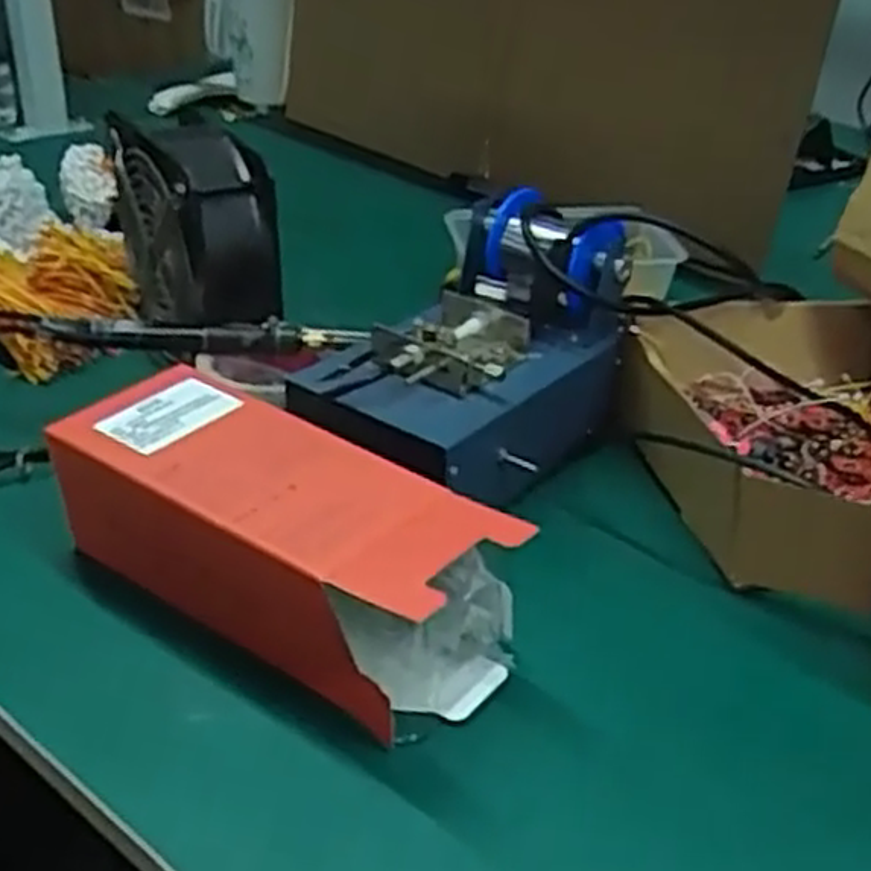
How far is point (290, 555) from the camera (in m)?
0.470
